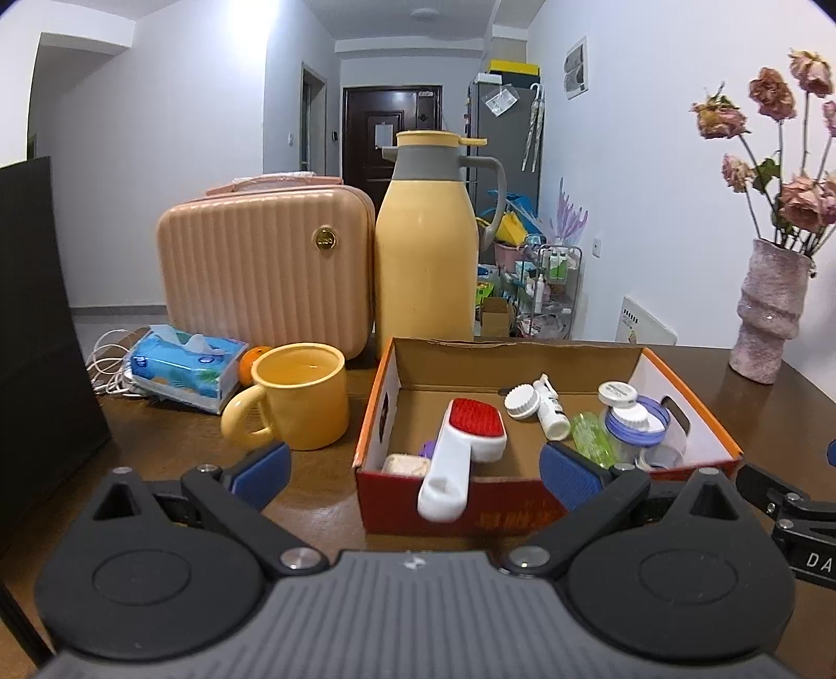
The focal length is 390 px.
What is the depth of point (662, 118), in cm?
102.7
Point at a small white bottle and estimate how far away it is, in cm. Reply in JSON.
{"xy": [552, 413], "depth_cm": 39.0}
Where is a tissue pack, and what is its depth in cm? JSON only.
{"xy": [183, 366], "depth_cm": 39.4}
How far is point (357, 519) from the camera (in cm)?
29.8
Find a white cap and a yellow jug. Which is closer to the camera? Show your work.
White cap: pixel (523, 401), depth: about 41.4 cm
Yellow jug: pixel (426, 246), depth: about 45.9 cm
Compare the depths: 41.4 < 45.9
Closer to the camera: white cap
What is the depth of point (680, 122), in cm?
92.6
